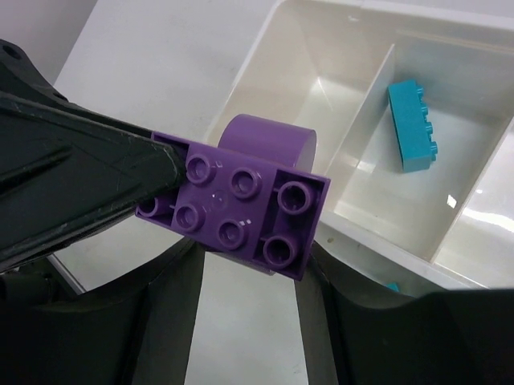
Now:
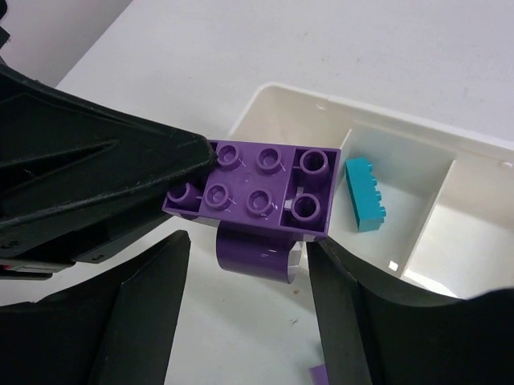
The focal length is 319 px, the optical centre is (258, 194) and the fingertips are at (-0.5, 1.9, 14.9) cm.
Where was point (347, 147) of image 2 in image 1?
[389, 67]
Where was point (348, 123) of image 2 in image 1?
[390, 36]
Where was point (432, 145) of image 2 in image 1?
[510, 54]
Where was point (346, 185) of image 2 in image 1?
[391, 116]
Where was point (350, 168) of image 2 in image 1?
[394, 94]
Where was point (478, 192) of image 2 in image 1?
out of view
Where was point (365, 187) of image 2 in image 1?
[413, 118]
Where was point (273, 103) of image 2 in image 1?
[294, 21]
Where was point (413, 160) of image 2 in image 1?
[479, 78]
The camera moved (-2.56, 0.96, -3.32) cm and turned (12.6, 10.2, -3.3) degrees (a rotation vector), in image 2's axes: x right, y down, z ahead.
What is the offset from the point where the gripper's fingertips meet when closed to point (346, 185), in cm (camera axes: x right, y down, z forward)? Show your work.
In image 1: (391, 116)
Lens distortion: small
Corrected for the turn = (391, 116) rotated by (-12.6, -10.2, 3.3) degrees = (328, 196)
Parallax in x = 328 - 346 = -18 px
Pixels from centre = 328 - 258 = 70 px
Depth = (focal length * move right - pixels from centre * move ahead) / parallax = (319 * (-2.56) - 70 * (-3.32)) / (-18) = (-816.64 - (-232.4)) / (-18) = -584.24 / (-18) = 32.5 cm
Right of the camera = (x - centre x) * depth / focal length = (346 - 258) * 32.5 / 319 = 9.0 cm
Down from the camera = (y - centre y) * depth / focal length = (185 - 194) * 32.5 / 319 = -0.9 cm
From the fingertips = (right, down, depth) - fingertips = (9.0, -0.9, 32.5) - (-0.5, 1.9, 14.9) = (9.5, -2.8, 17.6) cm
Is that point where the fingertips would close? no
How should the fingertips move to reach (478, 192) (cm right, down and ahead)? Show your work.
In image 1: out of view, so can't triangulate
Depth by eye: about 26.3 cm
Right of the camera: about 18.4 cm
Down from the camera: about -0.2 cm
From the fingertips = (right, down, depth) - fingertips = (18.4, -0.2, 26.3) - (-0.5, 1.9, 14.9) = (18.9, -2.1, 11.4) cm
Is that point where the fingertips would close? no
